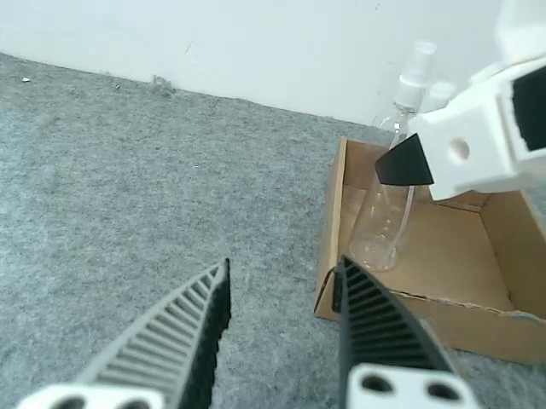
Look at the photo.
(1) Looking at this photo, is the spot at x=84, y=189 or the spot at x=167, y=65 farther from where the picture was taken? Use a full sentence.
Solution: From the camera's viewpoint, the farther of the spot at x=84, y=189 and the spot at x=167, y=65 is the spot at x=167, y=65.
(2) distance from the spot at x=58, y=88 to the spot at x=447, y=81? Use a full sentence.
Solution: Going straight from the spot at x=58, y=88 to the spot at x=447, y=81 covers 464 mm.
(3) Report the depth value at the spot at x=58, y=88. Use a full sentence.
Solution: From the lens, the spot at x=58, y=88 is about 472 mm away.
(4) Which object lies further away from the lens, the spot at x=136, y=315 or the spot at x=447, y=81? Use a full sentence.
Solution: Out of the spot at x=136, y=315 and the spot at x=447, y=81, the one further from the camera is the spot at x=447, y=81.
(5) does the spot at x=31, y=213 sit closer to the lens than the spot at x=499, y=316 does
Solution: No.
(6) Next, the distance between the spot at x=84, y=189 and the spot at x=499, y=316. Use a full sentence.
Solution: The distance from the spot at x=84, y=189 to the spot at x=499, y=316 is 328 mm.
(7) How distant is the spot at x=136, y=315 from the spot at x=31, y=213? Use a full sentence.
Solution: The distance of the spot at x=31, y=213 from the spot at x=136, y=315 is about 136 mm.
